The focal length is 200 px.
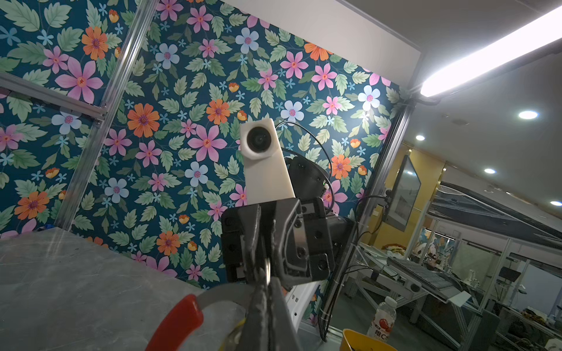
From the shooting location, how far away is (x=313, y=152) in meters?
0.740

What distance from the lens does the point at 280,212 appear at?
0.160m

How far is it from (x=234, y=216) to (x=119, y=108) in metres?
0.790

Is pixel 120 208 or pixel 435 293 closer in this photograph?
pixel 435 293

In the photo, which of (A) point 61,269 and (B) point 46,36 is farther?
(A) point 61,269

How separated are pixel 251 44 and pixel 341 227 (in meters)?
0.665

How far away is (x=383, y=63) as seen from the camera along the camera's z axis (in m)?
0.828

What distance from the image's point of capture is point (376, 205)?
2.401 ft

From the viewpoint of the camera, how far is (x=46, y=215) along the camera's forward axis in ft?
2.134

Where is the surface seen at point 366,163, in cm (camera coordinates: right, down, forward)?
(36.8, -4.9, 74.9)

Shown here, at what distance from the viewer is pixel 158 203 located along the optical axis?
2.411ft

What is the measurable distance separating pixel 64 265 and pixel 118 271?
12.6cm

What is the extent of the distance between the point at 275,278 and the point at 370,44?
1.015m

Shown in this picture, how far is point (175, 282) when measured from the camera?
2.162 feet

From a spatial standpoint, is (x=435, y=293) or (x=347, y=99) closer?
(x=435, y=293)

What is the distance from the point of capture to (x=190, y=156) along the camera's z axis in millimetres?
731

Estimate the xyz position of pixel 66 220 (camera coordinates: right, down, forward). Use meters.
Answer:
(-0.727, 0.142, 0.701)
